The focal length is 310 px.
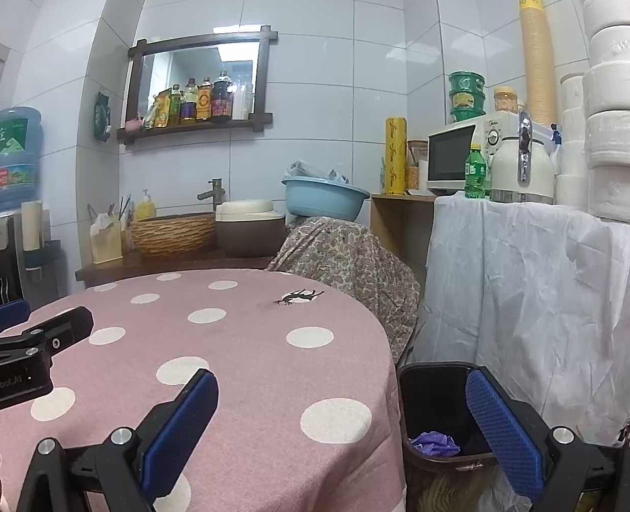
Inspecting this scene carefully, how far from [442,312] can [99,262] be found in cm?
126.4

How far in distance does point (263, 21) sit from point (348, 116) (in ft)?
2.333

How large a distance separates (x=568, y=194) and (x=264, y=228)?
34.52 inches

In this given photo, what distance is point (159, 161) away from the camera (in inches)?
52.11

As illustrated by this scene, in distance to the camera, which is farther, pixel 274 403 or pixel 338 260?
pixel 338 260

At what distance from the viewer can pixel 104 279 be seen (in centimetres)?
95.7

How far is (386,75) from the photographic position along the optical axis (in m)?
1.416

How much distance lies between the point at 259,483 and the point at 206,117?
1.401 m

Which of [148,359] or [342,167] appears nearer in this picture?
[148,359]

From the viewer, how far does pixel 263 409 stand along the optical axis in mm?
284

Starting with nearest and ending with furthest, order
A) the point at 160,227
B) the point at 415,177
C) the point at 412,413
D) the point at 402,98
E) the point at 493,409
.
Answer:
the point at 493,409
the point at 412,413
the point at 160,227
the point at 415,177
the point at 402,98

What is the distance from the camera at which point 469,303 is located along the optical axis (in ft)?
2.311

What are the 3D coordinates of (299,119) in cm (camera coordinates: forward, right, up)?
(140.3, -8.4, 65.8)

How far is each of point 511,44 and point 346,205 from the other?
1.054 m

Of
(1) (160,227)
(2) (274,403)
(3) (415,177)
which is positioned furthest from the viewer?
(3) (415,177)

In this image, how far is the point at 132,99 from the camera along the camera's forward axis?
1.209 meters

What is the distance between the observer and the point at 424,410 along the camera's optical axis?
2.104 feet

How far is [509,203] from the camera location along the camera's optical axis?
608 mm

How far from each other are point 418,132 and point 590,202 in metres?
1.084

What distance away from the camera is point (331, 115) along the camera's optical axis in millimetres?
1422

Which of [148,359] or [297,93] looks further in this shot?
[297,93]

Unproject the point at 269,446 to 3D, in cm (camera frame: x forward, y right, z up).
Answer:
(23.2, -4.3, -16.4)

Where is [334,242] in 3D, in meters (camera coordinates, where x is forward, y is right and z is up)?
(1.059, 0.066, 0.048)
